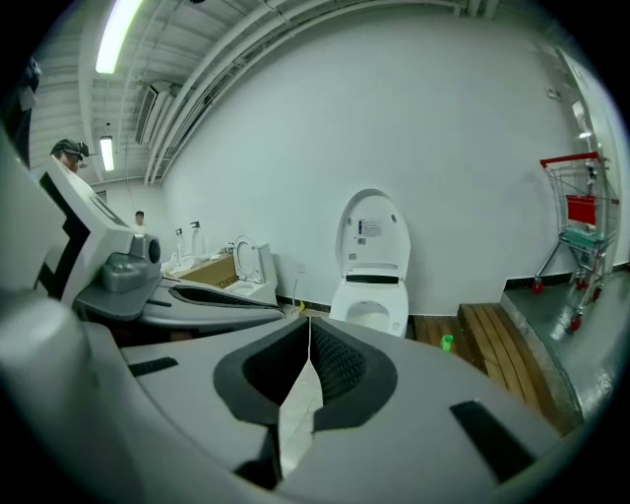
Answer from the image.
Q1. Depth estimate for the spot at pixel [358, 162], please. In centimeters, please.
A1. 83.8

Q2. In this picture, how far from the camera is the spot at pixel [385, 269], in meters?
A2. 0.820

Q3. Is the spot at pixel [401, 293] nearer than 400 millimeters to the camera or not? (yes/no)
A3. No.

